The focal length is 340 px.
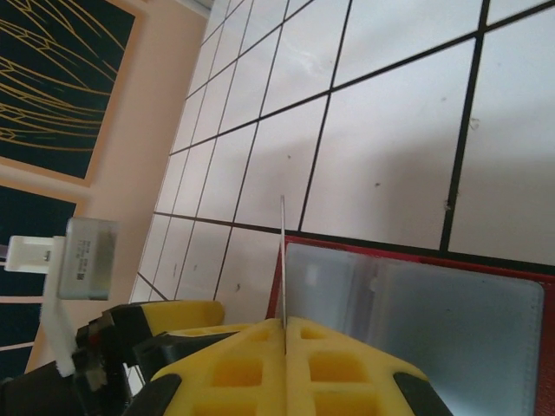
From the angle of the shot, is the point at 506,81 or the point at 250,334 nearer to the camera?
the point at 250,334

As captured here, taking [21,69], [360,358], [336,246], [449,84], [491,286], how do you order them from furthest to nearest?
[21,69]
[336,246]
[449,84]
[491,286]
[360,358]

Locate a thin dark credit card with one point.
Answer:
(283, 251)

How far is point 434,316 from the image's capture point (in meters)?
0.132

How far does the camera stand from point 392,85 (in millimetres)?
186

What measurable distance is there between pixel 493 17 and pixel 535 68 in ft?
0.117

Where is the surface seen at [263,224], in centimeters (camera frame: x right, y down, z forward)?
(-1.1, 1.0, 26.2)

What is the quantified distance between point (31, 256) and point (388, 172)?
192 millimetres

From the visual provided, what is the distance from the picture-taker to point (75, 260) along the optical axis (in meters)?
0.169

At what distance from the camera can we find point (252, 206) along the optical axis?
284 mm

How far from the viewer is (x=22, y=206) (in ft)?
1.738

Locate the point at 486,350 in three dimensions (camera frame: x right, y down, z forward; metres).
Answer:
(0.071, 0.047, 0.114)

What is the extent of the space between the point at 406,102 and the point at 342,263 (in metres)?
0.089

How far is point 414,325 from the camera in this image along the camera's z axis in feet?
0.454

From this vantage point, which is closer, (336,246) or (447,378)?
(447,378)

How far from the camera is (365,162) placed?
188 millimetres

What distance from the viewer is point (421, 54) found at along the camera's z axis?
0.573 ft

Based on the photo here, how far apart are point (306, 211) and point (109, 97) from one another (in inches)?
20.44
